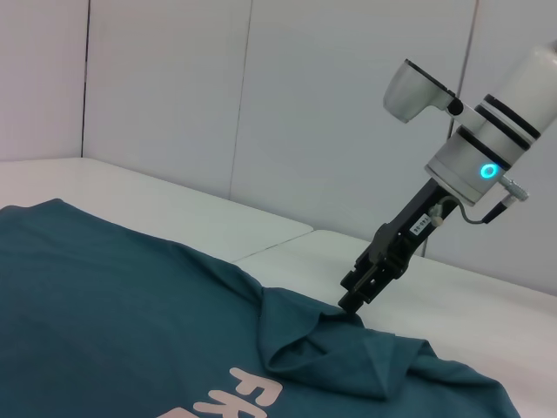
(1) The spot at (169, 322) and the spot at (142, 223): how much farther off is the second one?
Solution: approximately 29.3 cm
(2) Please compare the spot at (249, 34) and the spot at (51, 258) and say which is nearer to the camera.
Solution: the spot at (51, 258)
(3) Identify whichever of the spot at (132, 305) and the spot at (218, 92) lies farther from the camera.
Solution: the spot at (218, 92)
